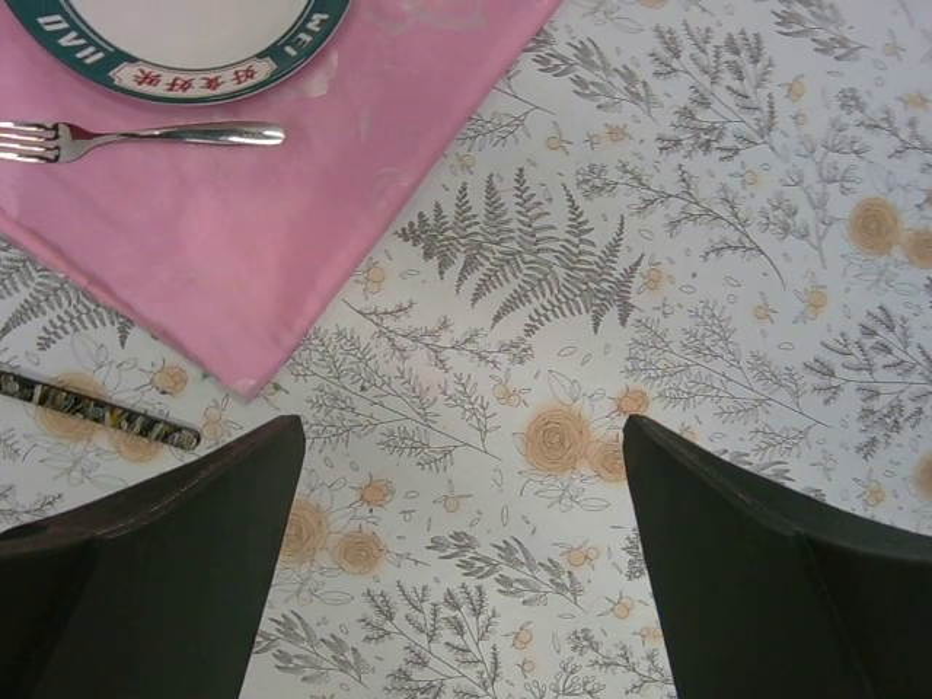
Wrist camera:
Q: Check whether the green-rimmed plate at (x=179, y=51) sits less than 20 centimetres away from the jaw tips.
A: no
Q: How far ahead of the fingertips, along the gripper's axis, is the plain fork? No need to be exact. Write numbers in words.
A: twenty-one centimetres
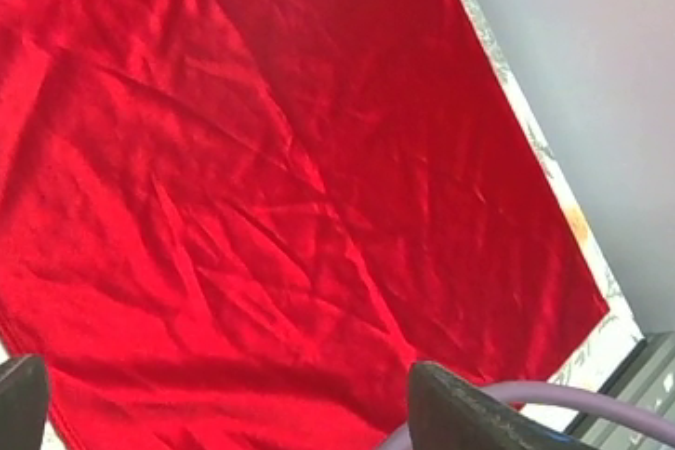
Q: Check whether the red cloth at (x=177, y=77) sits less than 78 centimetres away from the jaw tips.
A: yes
